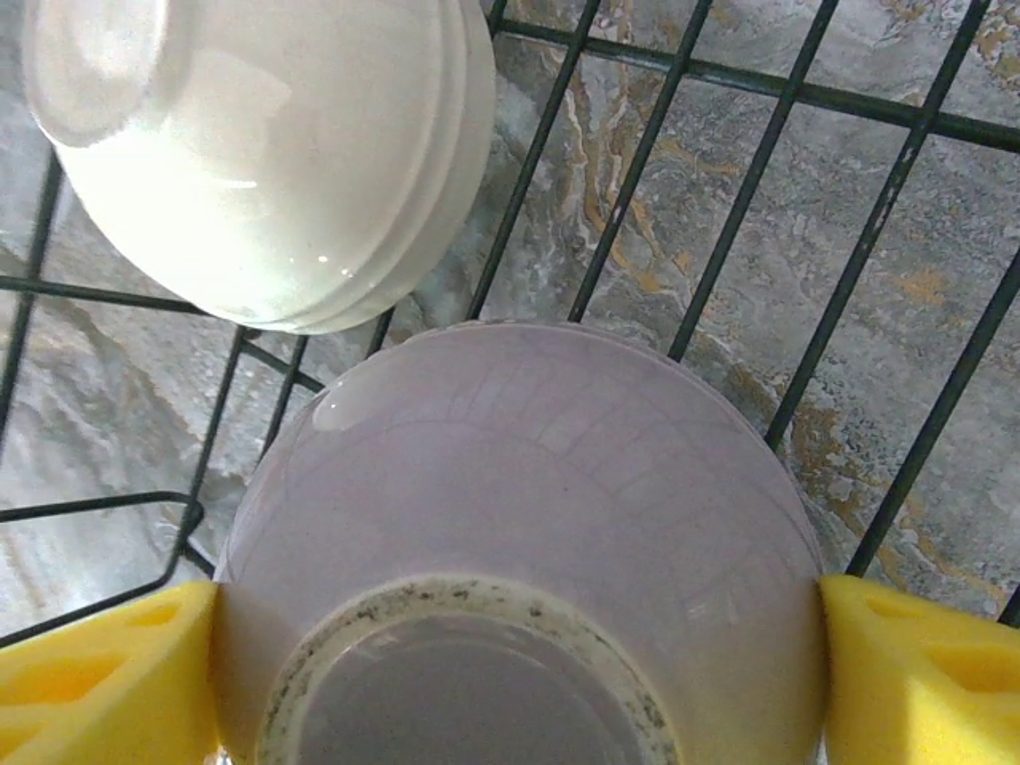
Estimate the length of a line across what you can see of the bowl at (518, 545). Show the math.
Physical size ≈ 9.1 cm
Edges: (227, 542), (817, 545)
Size in pixels = √((817 − 227)² + (545 − 542)²) = 590 px
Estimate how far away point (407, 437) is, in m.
0.09
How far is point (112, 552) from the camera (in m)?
0.27
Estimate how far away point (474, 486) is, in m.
0.08
